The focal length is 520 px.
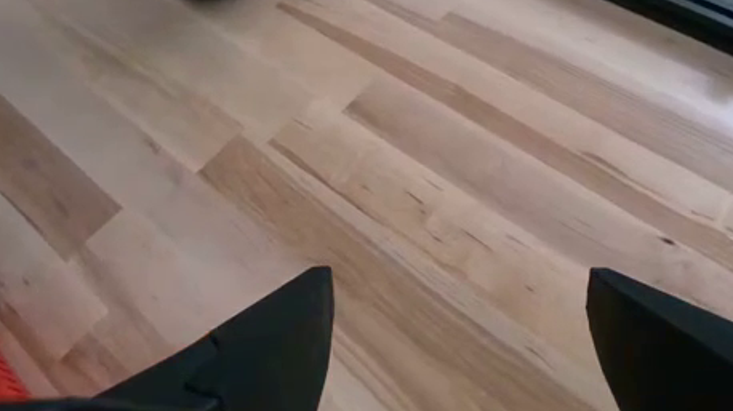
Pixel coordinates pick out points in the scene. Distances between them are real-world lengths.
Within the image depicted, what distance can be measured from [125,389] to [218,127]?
1.013 feet

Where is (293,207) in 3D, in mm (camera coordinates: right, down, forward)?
(-42, 1, 317)

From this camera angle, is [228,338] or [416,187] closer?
[228,338]

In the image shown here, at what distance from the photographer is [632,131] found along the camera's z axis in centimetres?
30.0

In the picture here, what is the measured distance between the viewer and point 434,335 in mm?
267

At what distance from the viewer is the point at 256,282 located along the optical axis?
29.9 cm

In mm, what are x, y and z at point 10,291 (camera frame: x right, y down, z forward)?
(-206, 50, 323)

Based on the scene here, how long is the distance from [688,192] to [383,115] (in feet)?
0.619

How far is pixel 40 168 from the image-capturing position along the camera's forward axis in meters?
0.364

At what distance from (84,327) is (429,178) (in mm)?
211

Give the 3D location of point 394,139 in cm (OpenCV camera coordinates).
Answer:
(1.9, -4.1, 32.7)

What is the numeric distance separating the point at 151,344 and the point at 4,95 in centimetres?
24.1

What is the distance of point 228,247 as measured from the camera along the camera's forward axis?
312mm

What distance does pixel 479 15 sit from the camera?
0.364 meters

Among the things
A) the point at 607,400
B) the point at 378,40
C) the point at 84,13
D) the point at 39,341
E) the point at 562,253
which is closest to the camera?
the point at 607,400

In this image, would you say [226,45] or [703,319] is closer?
[703,319]

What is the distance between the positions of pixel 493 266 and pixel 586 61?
0.159 m

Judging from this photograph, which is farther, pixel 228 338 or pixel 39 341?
pixel 39 341

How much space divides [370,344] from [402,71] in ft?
0.603

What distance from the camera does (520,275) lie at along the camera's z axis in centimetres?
27.3

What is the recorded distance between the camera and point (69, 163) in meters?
0.362

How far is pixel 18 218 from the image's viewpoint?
348 millimetres

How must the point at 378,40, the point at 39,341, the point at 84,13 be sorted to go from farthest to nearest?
the point at 84,13
the point at 378,40
the point at 39,341
